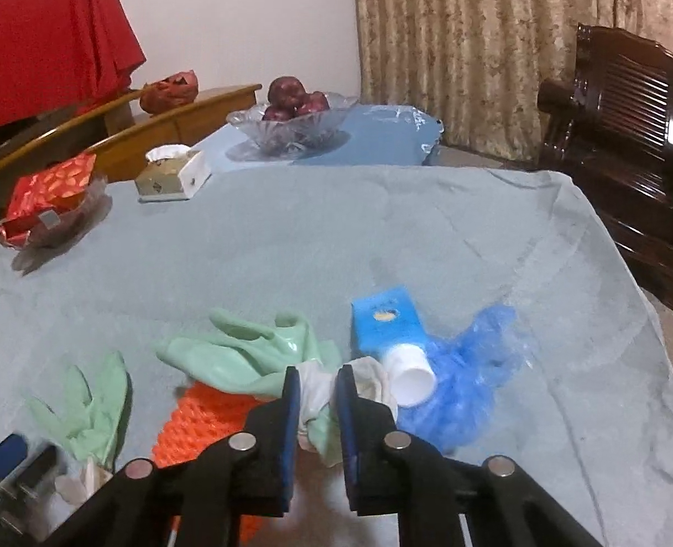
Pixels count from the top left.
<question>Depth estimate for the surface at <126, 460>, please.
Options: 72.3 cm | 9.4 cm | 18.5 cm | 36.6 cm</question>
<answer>18.5 cm</answer>
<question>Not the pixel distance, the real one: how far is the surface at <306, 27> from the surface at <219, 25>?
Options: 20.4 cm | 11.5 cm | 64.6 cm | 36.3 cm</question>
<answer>64.6 cm</answer>
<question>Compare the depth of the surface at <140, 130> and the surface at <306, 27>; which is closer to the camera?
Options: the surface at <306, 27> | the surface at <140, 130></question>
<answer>the surface at <140, 130></answer>
